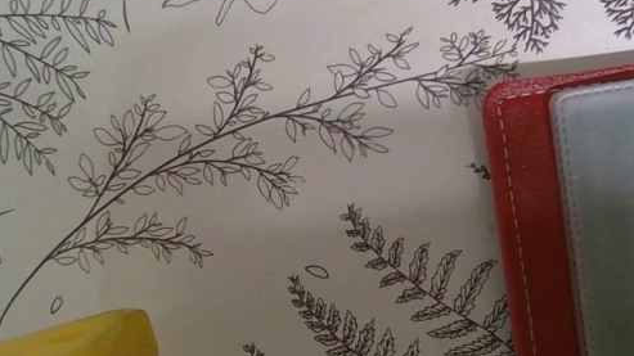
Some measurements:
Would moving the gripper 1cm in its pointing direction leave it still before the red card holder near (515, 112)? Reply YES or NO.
YES
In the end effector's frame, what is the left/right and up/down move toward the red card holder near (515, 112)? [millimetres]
right 23mm, then up 34mm
